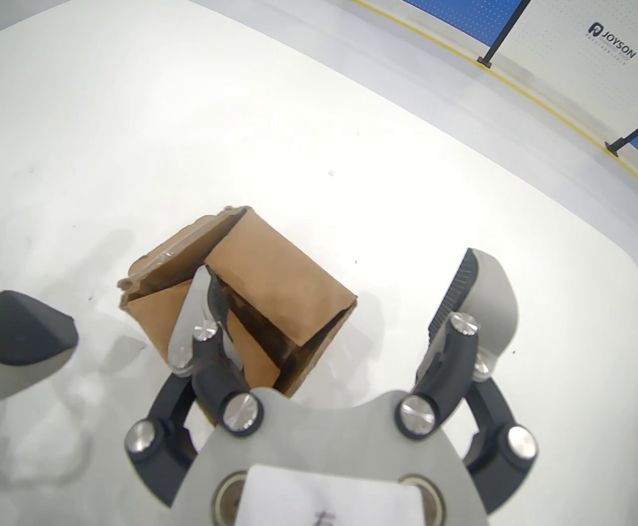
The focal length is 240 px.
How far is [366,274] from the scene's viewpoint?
0.718 feet

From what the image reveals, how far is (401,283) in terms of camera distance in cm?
22.3

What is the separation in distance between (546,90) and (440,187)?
117.94 inches

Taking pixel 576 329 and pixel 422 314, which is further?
pixel 576 329

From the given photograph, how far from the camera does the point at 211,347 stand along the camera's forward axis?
0.076 m

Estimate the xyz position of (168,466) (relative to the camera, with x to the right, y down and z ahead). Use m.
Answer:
(-0.043, 0.058, 0.057)

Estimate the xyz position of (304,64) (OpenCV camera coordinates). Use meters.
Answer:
(-0.033, -0.274, 0.340)

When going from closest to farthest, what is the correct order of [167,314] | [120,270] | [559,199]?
[167,314] < [120,270] < [559,199]

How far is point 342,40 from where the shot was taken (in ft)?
5.753

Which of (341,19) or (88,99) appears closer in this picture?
(88,99)

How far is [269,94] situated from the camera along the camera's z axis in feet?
0.966

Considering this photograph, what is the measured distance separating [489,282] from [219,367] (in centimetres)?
9.0

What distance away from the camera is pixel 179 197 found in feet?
0.682

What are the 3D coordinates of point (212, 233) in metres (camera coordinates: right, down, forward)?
(-0.057, -0.008, 0.116)

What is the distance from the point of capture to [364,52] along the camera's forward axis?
1747 millimetres

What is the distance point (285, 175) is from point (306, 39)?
6.582 feet

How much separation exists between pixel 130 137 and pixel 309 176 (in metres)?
0.185

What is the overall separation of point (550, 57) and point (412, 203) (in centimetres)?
295.5

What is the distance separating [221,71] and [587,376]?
54.7cm

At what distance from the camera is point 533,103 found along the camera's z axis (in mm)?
2123

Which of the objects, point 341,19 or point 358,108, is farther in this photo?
point 341,19

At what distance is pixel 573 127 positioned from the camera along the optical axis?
2136 mm

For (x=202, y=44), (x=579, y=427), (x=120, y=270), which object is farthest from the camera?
(x=202, y=44)
